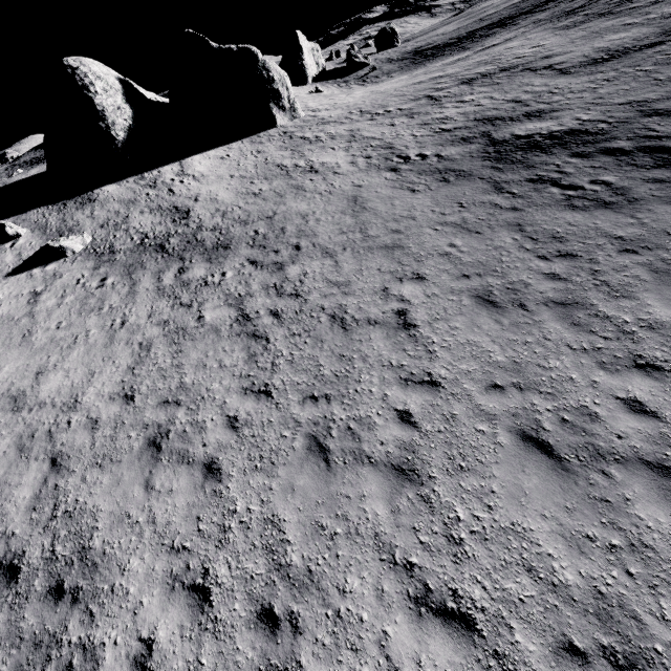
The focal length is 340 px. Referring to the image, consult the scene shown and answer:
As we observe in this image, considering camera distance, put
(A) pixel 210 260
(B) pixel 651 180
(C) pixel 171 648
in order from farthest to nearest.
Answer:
(A) pixel 210 260 → (B) pixel 651 180 → (C) pixel 171 648

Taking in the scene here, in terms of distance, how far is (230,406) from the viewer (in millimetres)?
8516

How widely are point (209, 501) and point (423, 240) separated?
10281 millimetres

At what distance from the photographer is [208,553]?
607cm

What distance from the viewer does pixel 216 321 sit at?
1136 cm

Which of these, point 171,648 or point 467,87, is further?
point 467,87

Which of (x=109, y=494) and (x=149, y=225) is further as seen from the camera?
(x=149, y=225)

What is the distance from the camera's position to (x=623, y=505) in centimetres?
511

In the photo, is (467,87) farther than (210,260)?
Yes

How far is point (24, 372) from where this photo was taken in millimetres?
11109

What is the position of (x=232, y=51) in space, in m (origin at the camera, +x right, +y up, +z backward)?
(-8.08, 22.18, -26.23)

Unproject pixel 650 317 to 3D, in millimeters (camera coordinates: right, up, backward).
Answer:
(6893, 401, -7340)

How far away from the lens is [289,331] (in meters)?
10.2

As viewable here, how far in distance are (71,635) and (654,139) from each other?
70.6ft

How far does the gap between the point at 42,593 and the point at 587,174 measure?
1895cm

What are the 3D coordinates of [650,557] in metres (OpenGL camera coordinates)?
(4.34, -3.05, -4.62)

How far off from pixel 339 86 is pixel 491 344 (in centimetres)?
6726

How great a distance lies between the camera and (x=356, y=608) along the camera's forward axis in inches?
197

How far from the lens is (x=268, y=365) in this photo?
9297 mm

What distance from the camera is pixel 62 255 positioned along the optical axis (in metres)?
16.9

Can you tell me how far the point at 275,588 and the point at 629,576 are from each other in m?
5.11

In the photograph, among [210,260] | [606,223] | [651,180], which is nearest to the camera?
[606,223]

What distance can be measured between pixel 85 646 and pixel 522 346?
9.85 meters
